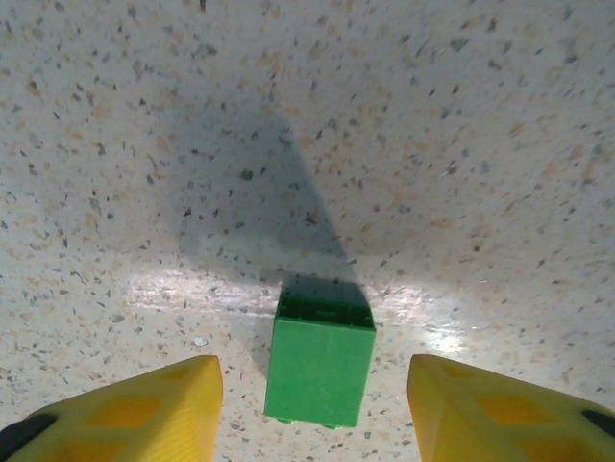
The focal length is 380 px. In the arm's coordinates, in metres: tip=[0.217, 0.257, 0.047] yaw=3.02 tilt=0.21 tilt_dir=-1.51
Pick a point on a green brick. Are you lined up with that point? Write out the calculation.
Green brick: pixel (323, 339)
Going straight down, the gripper lands at: (316, 330)
Offset right in the image ≈ 0.002 m
Offset up in the image ≈ -0.003 m
Image right, in the arm's axes = (cos(yaw), sin(yaw)) = (cos(3.02), sin(3.02)) = (-0.993, 0.121)
Image up, in the arm's axes = (-sin(yaw), cos(yaw)) = (-0.121, -0.993)
Move = offset right · image right + offset up · image up = 0.002 · (-0.993, 0.121) + (-0.003) · (-0.121, -0.993) = (-0.002, 0.003) m
New position = tip + move = (0.217, 0.257) + (-0.002, 0.003) = (0.215, 0.260) m
Length of the move = √((-0.002)² + 0.003²) = 0.004 m
Lined up (within 0.02 m)? 0.004 < 0.02, so yes
